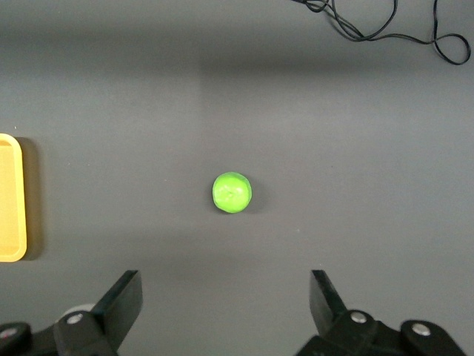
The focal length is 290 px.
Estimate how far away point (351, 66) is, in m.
0.557
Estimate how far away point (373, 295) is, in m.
0.599
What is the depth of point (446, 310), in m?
0.595
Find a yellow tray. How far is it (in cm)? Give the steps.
Pixel: (12, 193)
Edges: (13, 138), (13, 261)
Apparent size = 261 - 138 = 123 px
Real size ≈ 25.8 cm
Depth = focal length * real size / apparent size = 290 * 25.8 / 123 = 60.8 cm
